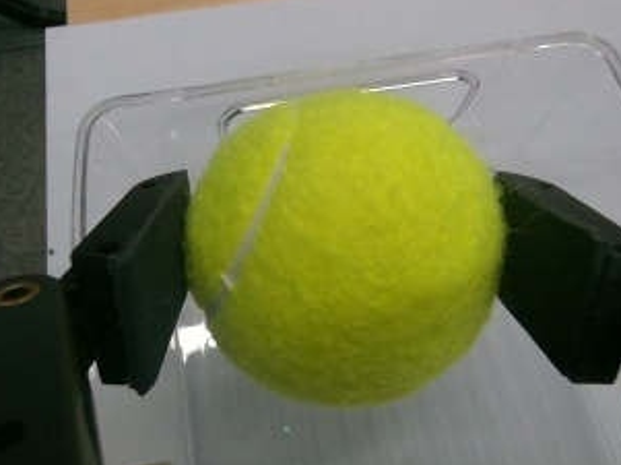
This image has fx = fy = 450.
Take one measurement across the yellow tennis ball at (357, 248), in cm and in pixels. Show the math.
Actual size ≈ 6.5 cm
Edge pixels: (188, 248), (504, 248)
Size in the image = 504 - 188 = 316 px
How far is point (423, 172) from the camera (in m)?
0.08
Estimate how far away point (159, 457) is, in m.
0.16
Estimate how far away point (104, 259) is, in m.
0.07
